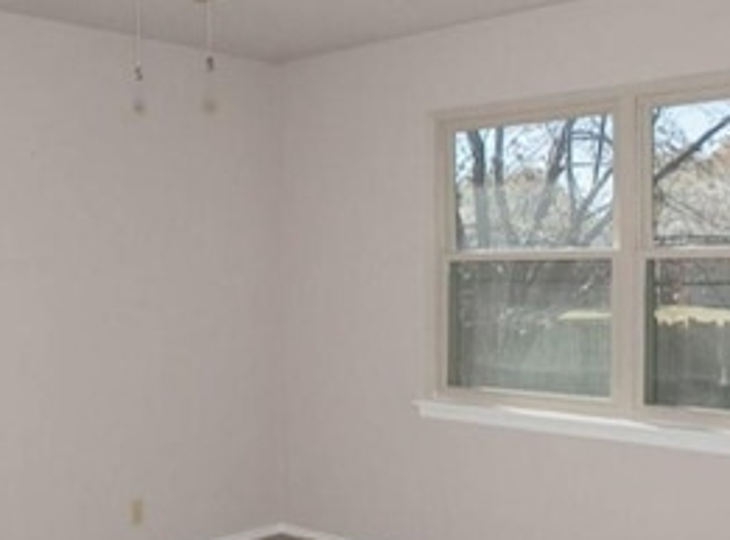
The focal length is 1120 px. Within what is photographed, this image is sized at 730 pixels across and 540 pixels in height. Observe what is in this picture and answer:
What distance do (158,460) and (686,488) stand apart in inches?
91.5

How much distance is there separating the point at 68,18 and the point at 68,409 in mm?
1706

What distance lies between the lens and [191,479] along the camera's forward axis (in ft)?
17.7

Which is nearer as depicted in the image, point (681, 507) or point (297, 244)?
point (681, 507)

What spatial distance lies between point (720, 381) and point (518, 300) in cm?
94

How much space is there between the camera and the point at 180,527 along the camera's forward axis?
5331 millimetres

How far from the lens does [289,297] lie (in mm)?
5862

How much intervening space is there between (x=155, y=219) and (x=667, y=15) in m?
2.36

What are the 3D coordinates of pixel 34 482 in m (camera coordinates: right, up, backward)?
(-1.42, -0.92, -4.67)

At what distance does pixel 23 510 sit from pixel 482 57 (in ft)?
9.21

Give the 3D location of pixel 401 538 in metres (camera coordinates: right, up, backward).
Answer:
(0.16, -1.27, -5.35)

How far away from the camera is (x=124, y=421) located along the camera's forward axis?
5.07 meters

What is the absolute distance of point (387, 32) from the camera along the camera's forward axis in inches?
205

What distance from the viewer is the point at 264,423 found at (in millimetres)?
5816

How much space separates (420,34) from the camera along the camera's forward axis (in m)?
5.28

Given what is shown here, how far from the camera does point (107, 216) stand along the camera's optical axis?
5.00 metres

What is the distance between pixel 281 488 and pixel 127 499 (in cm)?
104

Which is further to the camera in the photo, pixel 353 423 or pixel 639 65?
pixel 353 423

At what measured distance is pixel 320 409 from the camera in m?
5.73

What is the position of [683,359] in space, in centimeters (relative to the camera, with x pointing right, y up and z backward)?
(123, -36, -462)
